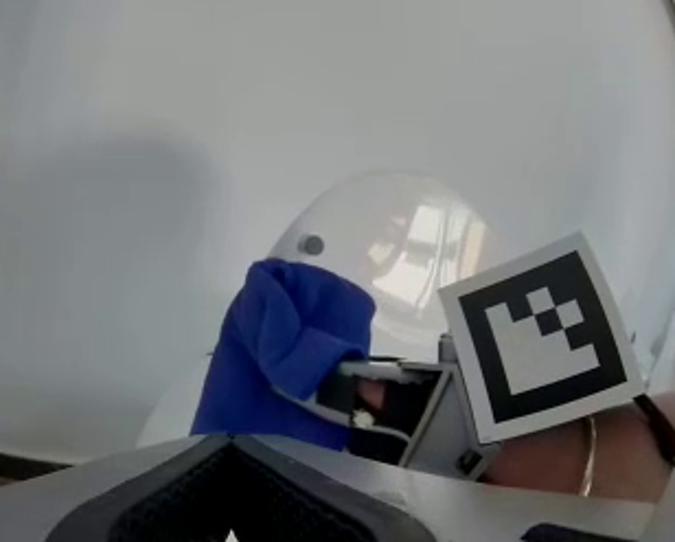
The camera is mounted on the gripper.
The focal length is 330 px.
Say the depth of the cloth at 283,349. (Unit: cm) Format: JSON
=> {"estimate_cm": 18.5}
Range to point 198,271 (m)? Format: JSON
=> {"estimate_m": 0.525}
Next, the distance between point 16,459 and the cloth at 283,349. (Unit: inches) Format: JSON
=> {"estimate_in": 31.0}
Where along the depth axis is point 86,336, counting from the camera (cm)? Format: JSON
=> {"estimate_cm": 45.6}
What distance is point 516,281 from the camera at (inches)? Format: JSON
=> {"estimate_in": 5.4}
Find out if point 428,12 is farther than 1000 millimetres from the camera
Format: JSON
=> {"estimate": false}
